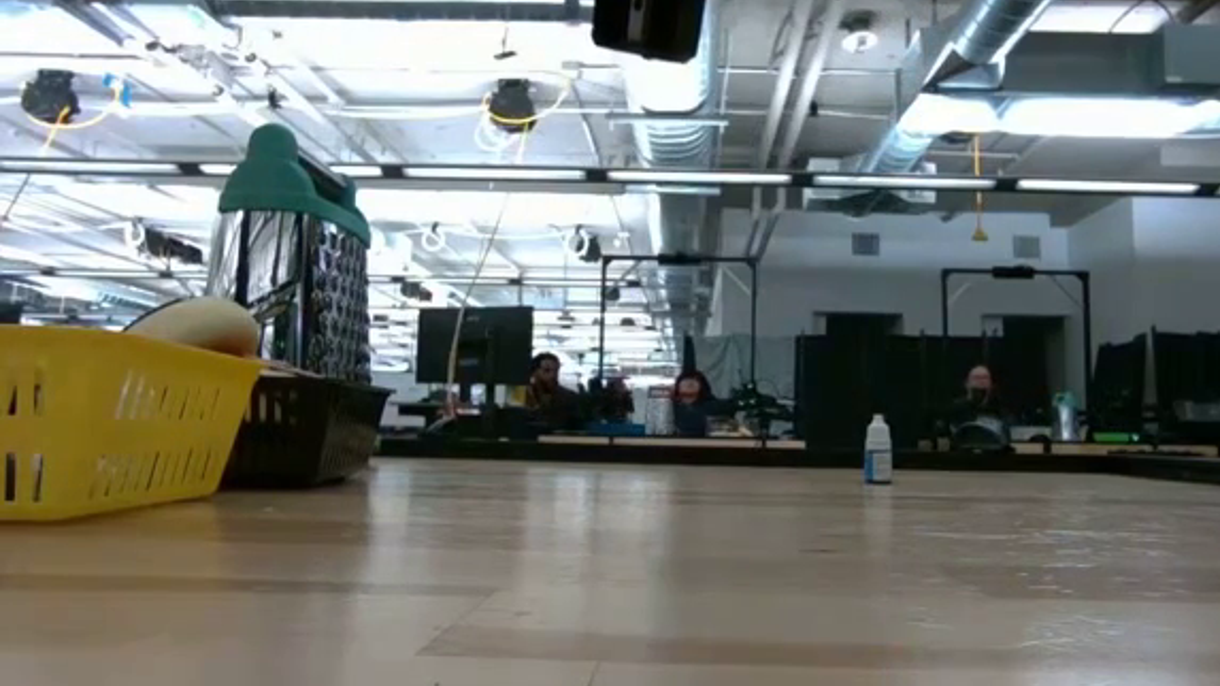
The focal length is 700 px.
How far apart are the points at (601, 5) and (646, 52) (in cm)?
4.4
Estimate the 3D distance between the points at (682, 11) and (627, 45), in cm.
3.2
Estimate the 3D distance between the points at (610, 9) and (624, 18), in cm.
0.8
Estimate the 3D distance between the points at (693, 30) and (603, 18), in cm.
5.5
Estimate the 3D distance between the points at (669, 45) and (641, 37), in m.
0.027
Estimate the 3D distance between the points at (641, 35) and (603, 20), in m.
0.029
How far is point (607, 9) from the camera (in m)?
0.322
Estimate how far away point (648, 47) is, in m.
0.295
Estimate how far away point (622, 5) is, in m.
0.323
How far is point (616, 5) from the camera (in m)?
0.324
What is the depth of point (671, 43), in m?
0.286
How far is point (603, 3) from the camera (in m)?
0.319
